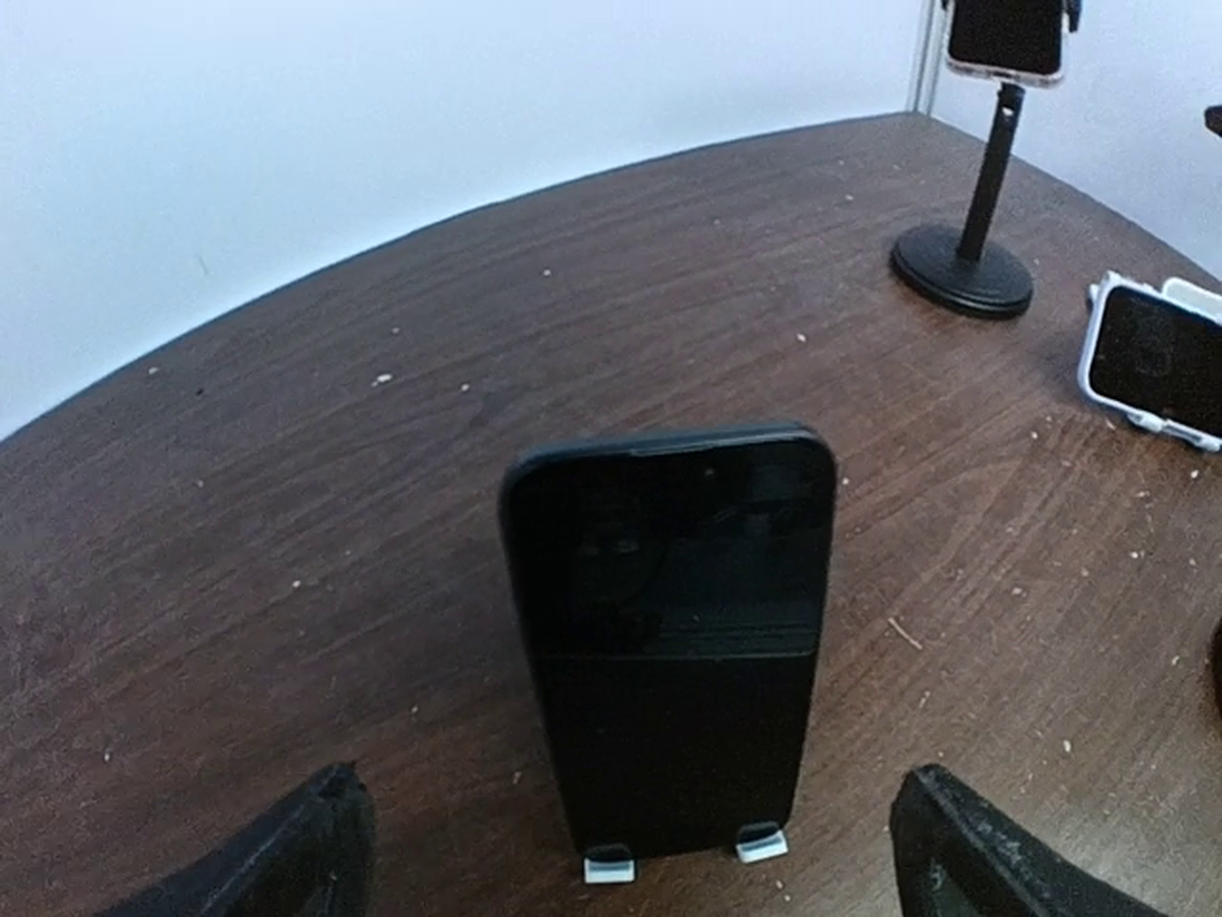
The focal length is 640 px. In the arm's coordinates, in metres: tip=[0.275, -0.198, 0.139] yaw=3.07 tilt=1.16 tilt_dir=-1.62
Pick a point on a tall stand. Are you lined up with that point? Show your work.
Tall stand: pixel (965, 272)
Spot straight below the gripper: (650, 889)
Offset right in the image ~ 0.227 m
Offset up in the image ~ 0.352 m
Image right, in the arm's axes = (cos(yaw), sin(yaw)) = (cos(3.07), sin(3.07)) = (-0.997, 0.072)
Image up, in the arm's axes = (-sin(yaw), cos(yaw)) = (-0.072, -0.997)
Move = offset right * image right + offset up * image up = 0.227 * (-0.997, 0.072) + 0.352 * (-0.072, -0.997) = (-0.252, -0.335) m
Goal = tip + move = (0.275, -0.198) + (-0.252, -0.335) = (0.023, -0.533) m
Length of the move = sqrt((-0.252)**2 + (-0.335)**2) = 0.419 m
Lined up (within 0.02 m)? 0.419 >= 0.02, so no
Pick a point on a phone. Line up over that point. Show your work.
Phone: pixel (669, 554)
Spot straight below the gripper: (650, 889)
Offset right in the image ~ 0.007 m
Offset up in the image ~ 0.056 m
Image right, in the arm's axes = (cos(yaw), sin(yaw)) = (cos(3.07), sin(3.07)) = (-0.997, 0.072)
Image up, in the arm's axes = (-sin(yaw), cos(yaw)) = (-0.072, -0.997)
Move = offset right * image right + offset up * image up = 0.007 * (-0.997, 0.072) + 0.056 * (-0.072, -0.997) = (-0.011, -0.055) m
Goal = tip + move = (0.275, -0.198) + (-0.011, -0.055) = (0.264, -0.253) m
Length of the move = sqrt((-0.011)**2 + (-0.055)**2) = 0.056 m
Lined up already (within 0.02 m)? 0.056 >= 0.02, so no
